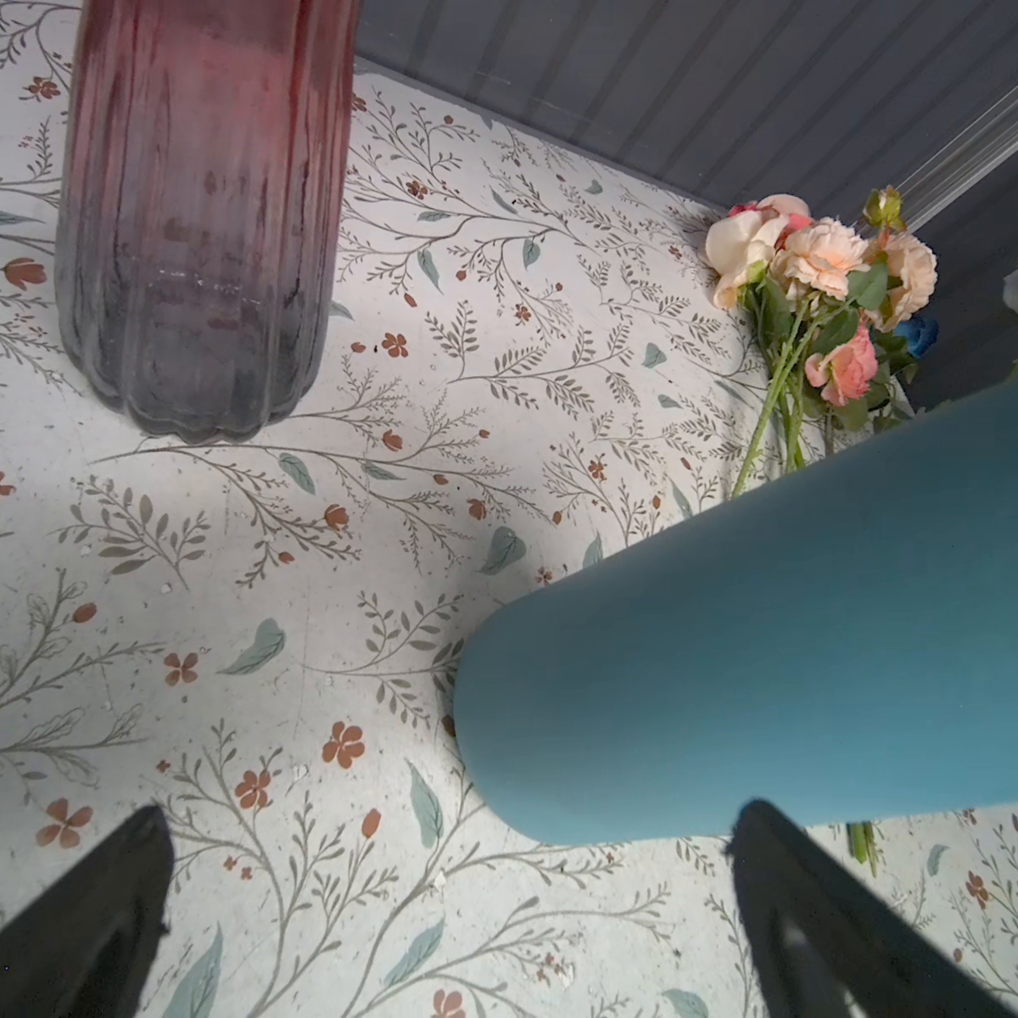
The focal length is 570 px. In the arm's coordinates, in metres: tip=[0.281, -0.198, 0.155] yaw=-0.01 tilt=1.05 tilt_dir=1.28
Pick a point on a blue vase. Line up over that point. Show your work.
Blue vase: pixel (952, 623)
Spot straight below the gripper: (282, 844)
Error right in the picture ≈ 0.076 m
Error up in the picture ≈ 0.030 m
Picture right, in the arm's axes = (cos(yaw), sin(yaw)) = (cos(-0.01), sin(-0.01)) = (1.000, -0.010)
Picture up, in the arm's axes = (-sin(yaw), cos(yaw)) = (0.010, 1.000)
Move = error right × picture right + error up × picture up = 0.076 × (1.000, -0.010) + 0.030 × (0.010, 1.000) = (0.076, 0.029) m
Goal = tip + move = (0.281, -0.198) + (0.076, 0.029) = (0.357, -0.169) m
Distance to move = √(0.076² + 0.029²) = 0.081 m
Already lined up (within 0.02 m)? 0.081 ≥ 0.02, so no
